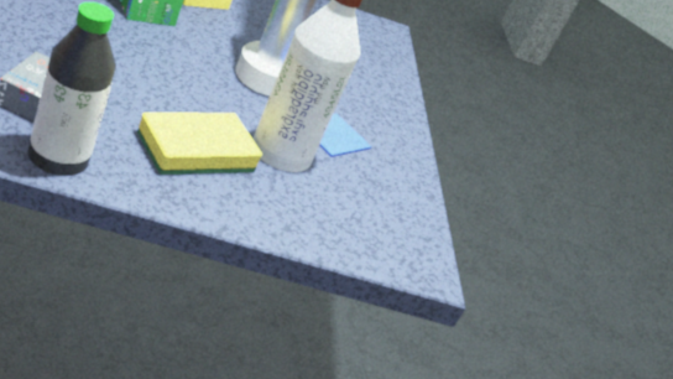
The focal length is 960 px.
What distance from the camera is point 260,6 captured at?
1.30 m

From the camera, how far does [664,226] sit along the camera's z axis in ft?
9.23

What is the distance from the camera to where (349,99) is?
1186mm

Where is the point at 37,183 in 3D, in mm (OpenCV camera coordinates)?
(-270, -5, 847)

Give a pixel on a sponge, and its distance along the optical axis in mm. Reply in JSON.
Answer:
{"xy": [198, 143], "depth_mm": 946}

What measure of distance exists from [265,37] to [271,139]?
0.16 m

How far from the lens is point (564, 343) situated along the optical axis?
7.193 feet

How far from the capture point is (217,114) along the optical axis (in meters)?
1.00

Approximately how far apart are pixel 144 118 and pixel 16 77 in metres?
0.13

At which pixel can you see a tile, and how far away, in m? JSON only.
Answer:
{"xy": [342, 139], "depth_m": 1.097}

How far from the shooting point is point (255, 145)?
980mm

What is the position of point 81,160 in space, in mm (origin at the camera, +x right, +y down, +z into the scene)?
(-236, -27, 868)

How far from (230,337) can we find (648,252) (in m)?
1.35

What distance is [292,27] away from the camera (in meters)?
1.08

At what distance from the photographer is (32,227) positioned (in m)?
1.84
